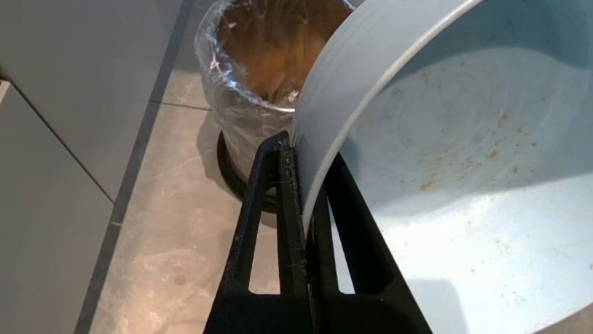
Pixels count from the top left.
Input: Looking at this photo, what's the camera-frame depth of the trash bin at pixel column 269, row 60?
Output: 72.6 cm
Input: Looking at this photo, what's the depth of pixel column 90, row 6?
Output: 50.8 cm
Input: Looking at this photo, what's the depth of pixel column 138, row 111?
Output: 71.2 cm
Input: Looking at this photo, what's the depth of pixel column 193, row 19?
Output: 94.2 cm
